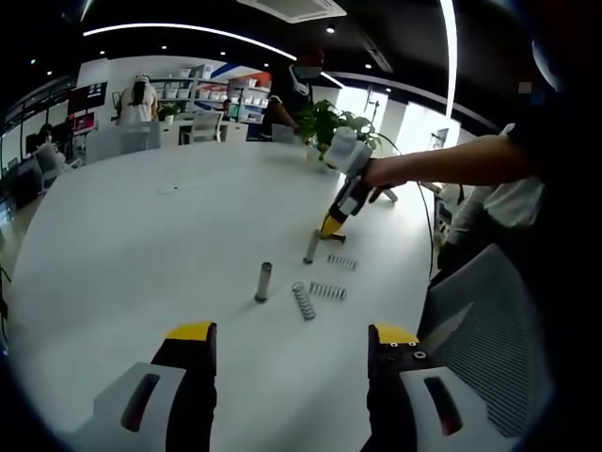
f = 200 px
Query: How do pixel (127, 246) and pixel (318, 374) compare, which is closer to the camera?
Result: Pixel (318, 374).
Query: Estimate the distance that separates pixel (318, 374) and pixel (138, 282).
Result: Approximately 24.7 cm.
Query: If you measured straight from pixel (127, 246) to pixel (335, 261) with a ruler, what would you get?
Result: Approximately 35.8 cm.
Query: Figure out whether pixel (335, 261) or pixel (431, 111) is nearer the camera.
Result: Pixel (335, 261).
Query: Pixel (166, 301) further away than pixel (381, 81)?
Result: No.
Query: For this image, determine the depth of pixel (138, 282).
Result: Approximately 19.6 cm.
